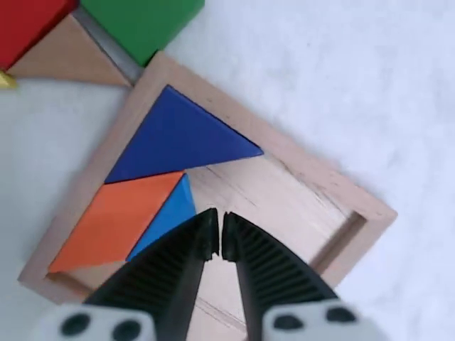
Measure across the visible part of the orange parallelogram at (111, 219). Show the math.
True span ≈ 2.4 cm
Edge pixels: (90, 204), (139, 238)
Span in the image = √((139 - 90)² + (238 - 204)²) = 60 px
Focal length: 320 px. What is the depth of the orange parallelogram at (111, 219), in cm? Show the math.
Depth = focal length · true span / span in the image = 320 · 2.4 / 60 = 12.8 cm
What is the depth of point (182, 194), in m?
0.13
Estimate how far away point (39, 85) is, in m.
0.12
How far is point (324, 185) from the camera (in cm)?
13.6
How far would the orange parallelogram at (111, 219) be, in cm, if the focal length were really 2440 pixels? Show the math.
Depth = focal length · true span / span in the image = 2440 · 2.4 / 60 = 97.6 cm
